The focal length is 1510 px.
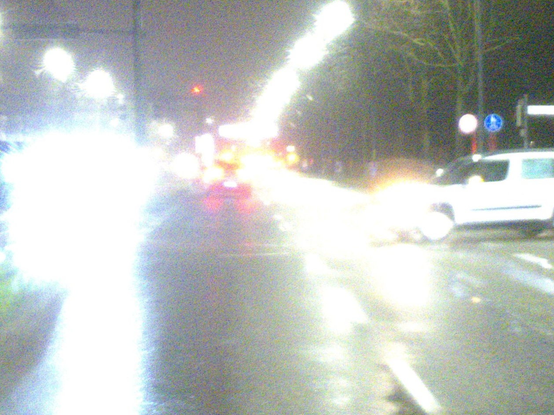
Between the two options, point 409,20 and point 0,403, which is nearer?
point 0,403

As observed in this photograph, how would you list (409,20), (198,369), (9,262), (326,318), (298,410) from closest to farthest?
(298,410)
(198,369)
(326,318)
(9,262)
(409,20)

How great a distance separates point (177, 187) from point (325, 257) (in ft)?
64.1

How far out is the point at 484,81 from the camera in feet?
173

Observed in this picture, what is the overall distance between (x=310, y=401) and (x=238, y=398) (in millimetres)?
472

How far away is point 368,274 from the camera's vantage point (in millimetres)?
19444

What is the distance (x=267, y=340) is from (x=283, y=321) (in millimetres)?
1533

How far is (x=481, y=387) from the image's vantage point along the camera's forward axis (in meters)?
10.5

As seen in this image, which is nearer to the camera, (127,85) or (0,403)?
(0,403)

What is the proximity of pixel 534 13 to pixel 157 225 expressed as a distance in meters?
18.7

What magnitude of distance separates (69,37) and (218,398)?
36.4 m

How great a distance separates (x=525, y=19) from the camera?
56.2 meters

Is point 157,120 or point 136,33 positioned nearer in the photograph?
point 157,120

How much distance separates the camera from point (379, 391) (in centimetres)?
1037

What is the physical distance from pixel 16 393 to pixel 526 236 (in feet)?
63.5

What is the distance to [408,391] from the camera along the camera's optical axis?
10.6 metres

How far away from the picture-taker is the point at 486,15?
57286 mm

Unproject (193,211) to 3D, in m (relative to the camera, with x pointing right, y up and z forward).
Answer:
(-2.33, -0.10, 42.35)

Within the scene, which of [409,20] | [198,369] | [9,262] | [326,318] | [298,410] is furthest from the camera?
[409,20]

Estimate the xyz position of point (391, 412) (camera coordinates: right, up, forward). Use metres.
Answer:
(0.72, -1.28, 9.52)

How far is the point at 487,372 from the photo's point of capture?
36.8 ft

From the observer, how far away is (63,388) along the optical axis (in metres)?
10.3

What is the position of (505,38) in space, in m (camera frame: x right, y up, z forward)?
(8.60, 6.32, 56.72)
